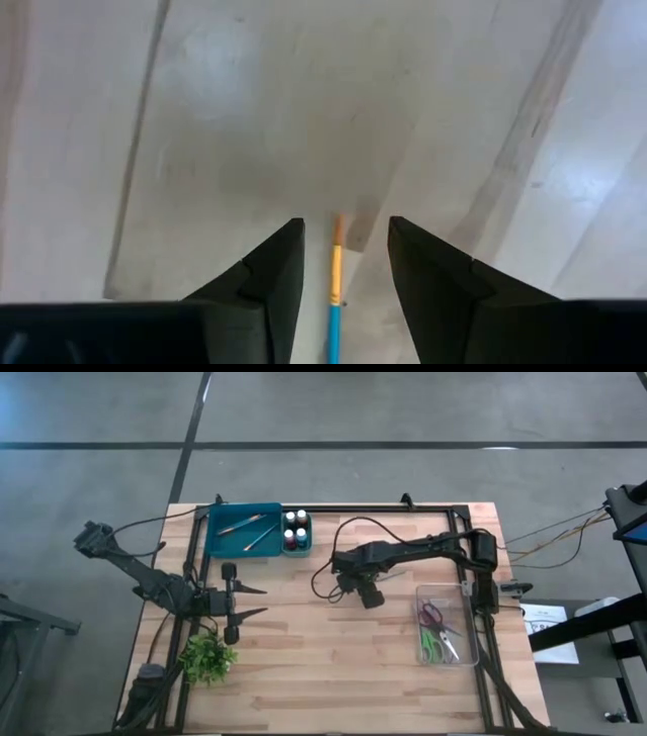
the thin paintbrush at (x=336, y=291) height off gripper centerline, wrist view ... down: 32 mm
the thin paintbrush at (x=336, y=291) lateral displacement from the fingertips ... left: 5 mm
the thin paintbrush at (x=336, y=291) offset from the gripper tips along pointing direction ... 12 mm
